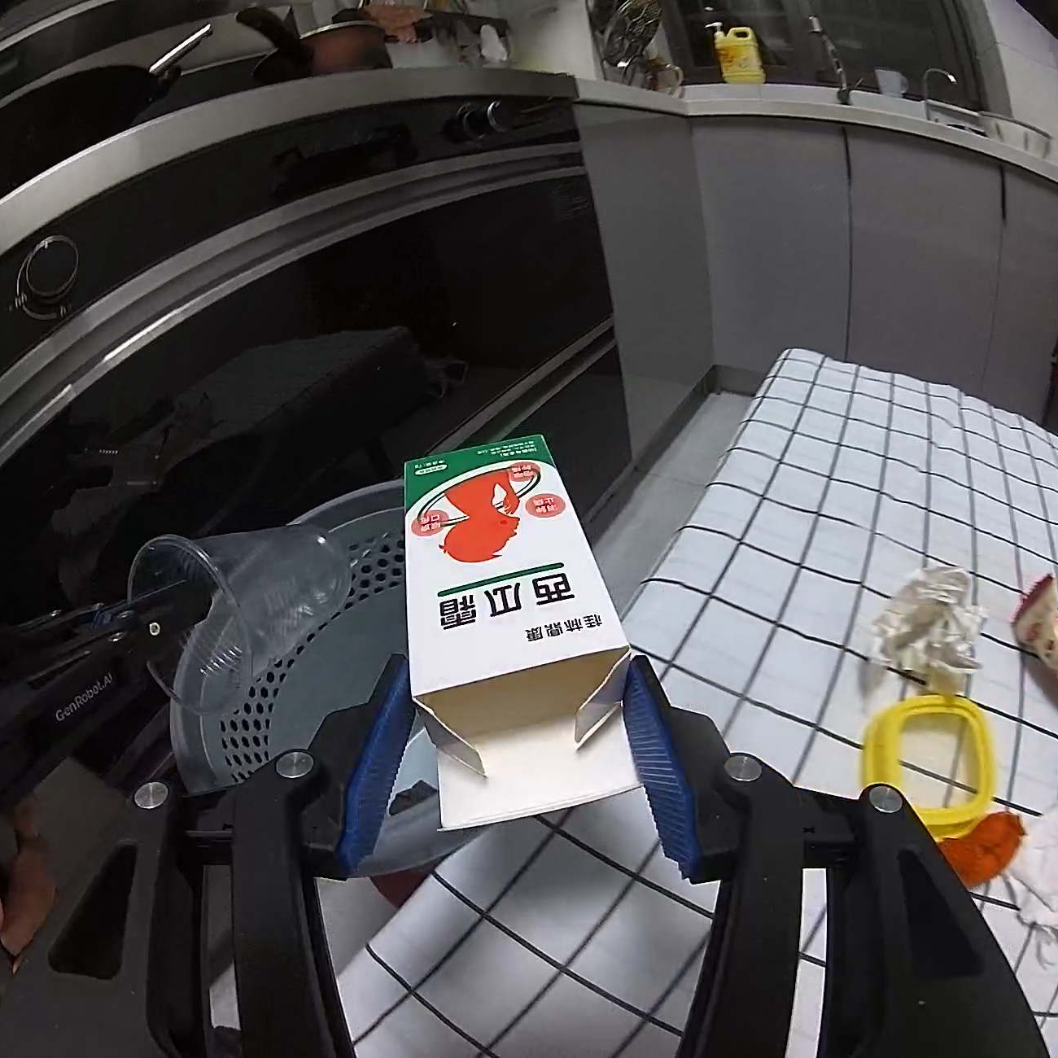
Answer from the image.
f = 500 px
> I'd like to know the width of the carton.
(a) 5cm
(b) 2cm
(a)
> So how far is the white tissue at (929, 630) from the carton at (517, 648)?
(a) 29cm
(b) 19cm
(b)
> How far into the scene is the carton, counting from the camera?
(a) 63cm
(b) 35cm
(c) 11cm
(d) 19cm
(c)
